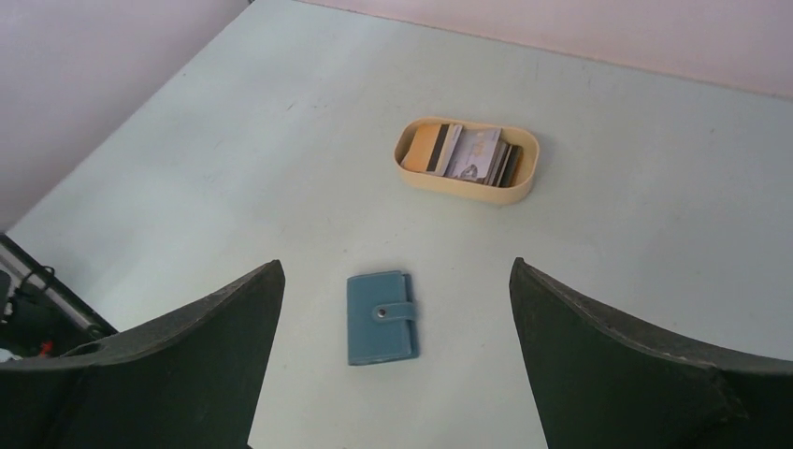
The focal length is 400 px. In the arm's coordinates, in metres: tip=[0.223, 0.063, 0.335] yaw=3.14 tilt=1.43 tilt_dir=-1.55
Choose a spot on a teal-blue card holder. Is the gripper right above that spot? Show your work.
Teal-blue card holder: pixel (381, 308)
Spot straight below the gripper: (456, 396)
Error right in the picture ≈ -0.079 m
Error up in the picture ≈ 0.095 m
Picture right, in the arm's axes = (cos(yaw), sin(yaw)) = (cos(3.14), sin(3.14)) = (-1.000, 0.002)
Picture up, in the arm's axes = (-sin(yaw), cos(yaw)) = (-0.002, -1.000)
Move = error right × picture right + error up × picture up = -0.079 × (-1.000, 0.002) + 0.095 × (-0.002, -1.000) = (0.079, -0.095) m
New position = tip + move = (0.223, 0.063) + (0.079, -0.095) = (0.302, -0.032) m
Length of the move = √(0.079² + (-0.095)²) = 0.124 m
Lined up (within 0.02 m)? 0.124 ≥ 0.02, so no
